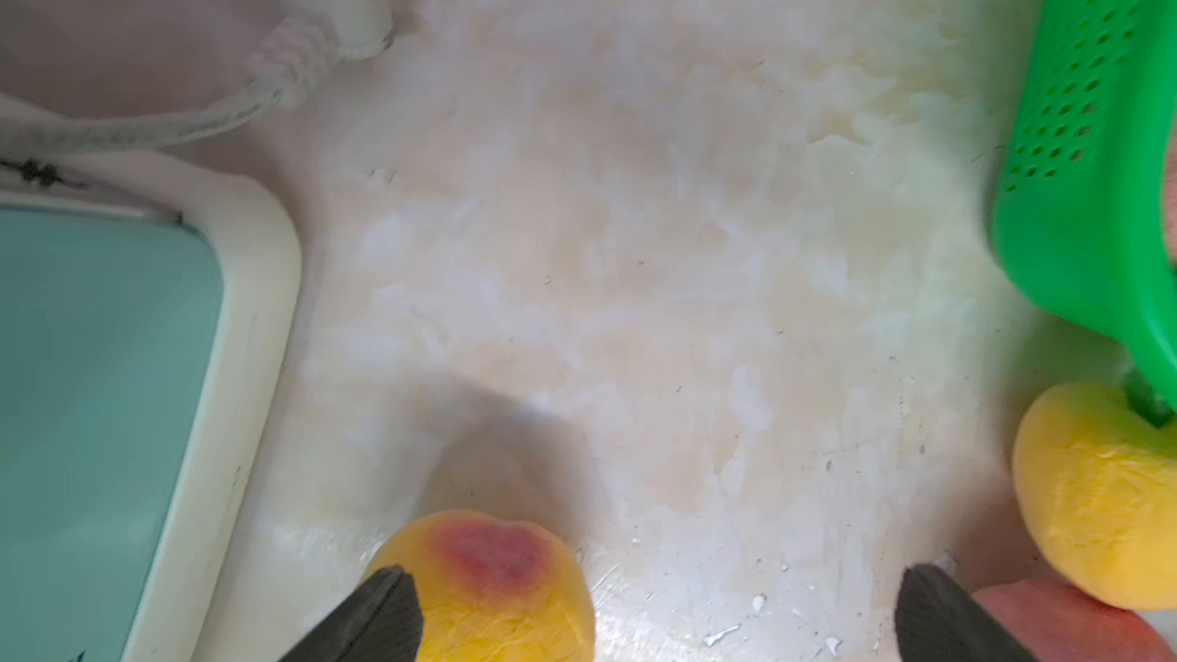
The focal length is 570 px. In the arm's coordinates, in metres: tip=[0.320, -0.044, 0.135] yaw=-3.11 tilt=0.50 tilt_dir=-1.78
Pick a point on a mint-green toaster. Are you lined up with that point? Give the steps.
Mint-green toaster: at (4, 451)
Where the gripper would land: (609, 429)
Offset right in the image ≈ -0.132 m
Offset up in the image ≈ 0.018 m (measured in the arm's xy plane; from this camera angle, the point appears below the landing spot)
Image right, in the arm's axes = (cos(yaw), sin(yaw)) = (cos(-3.11), sin(-3.11)) = (-1.000, -0.032)
Image up, in the arm's axes = (-sin(yaw), cos(yaw)) = (0.032, -1.000)
Move = offset right × image right + offset up × image up = -0.132 × (-1.000, -0.032) + 0.018 × (0.032, -1.000) = (0.133, -0.014) m
Goal = tip + move = (0.320, -0.044) + (0.133, -0.014) = (0.453, -0.058) m
Length of the move = √(0.133² + (-0.014)²) = 0.134 m
Lined up (within 0.02 m)? 0.134 ≥ 0.02, so no
